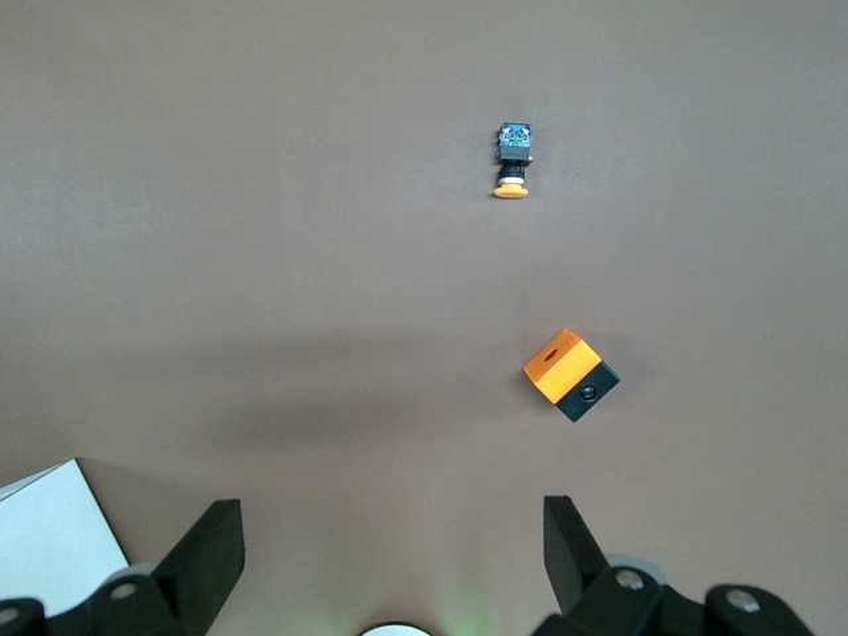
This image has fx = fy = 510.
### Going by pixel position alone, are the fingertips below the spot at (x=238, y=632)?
No.

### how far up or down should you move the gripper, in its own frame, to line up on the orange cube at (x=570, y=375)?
It's 4.7 cm down in the gripper's frame.

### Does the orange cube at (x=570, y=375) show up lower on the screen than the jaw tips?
No.

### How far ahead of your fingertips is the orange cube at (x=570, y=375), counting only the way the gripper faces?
Roughly 39.2 cm.

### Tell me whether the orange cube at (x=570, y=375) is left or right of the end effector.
The orange cube at (x=570, y=375)? right.

